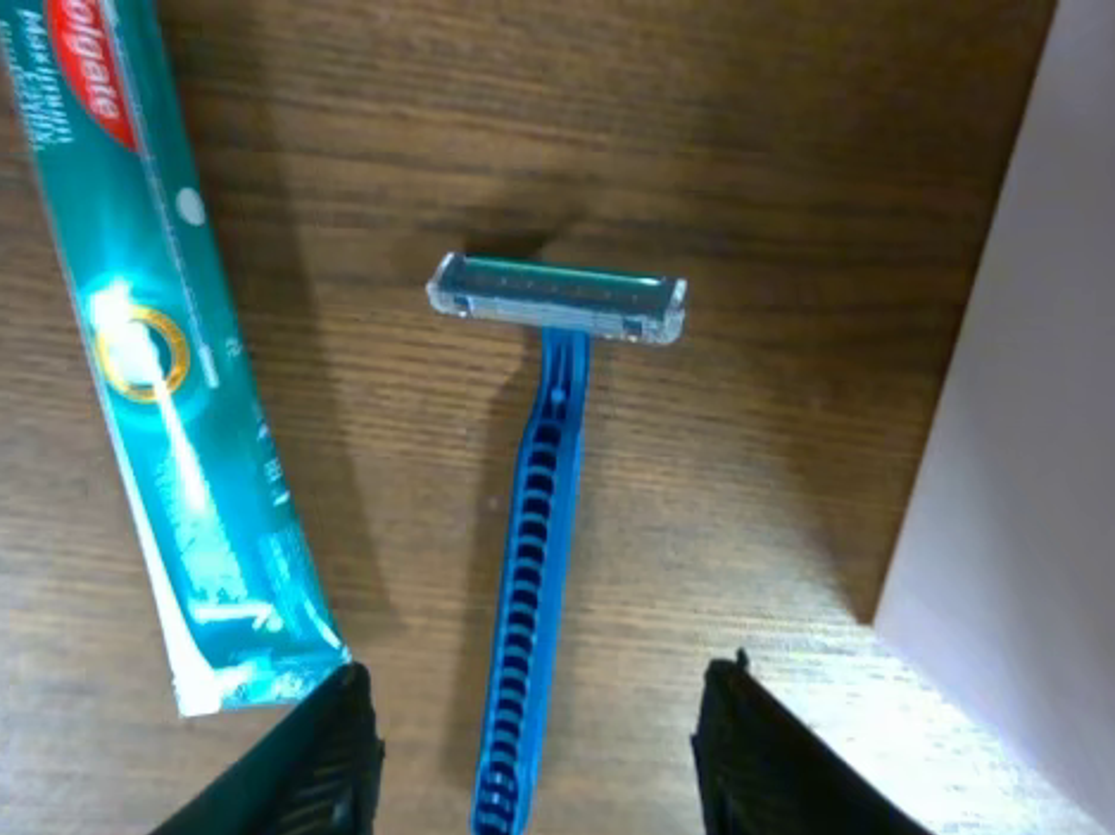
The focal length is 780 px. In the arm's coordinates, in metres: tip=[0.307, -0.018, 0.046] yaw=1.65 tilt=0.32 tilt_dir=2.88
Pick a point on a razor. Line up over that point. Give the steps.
Razor: at (540, 524)
Spot straight below the gripper: (509, 566)
Error right in the picture ≈ 0.007 m
Error up in the picture ≈ 0.008 m
Picture right, in the arm's axes = (cos(yaw), sin(yaw)) = (cos(1.65), sin(1.65)) = (-0.079, 0.997)
Picture up, in the arm's axes = (-sin(yaw), cos(yaw)) = (-0.997, -0.079)
Move = error right * picture right + error up * picture up = 0.007 * (-0.079, 0.997) + 0.008 * (-0.997, -0.079) = (-0.009, 0.006) m
Goal = tip + move = (0.307, -0.018) + (-0.009, 0.006) = (0.298, -0.012) m
Length of the move = sqrt((-0.009)^2 + 0.006^2) = 0.011 m
Lined up to begin with (within 0.02 m)? 0.011 < 0.02, so yes
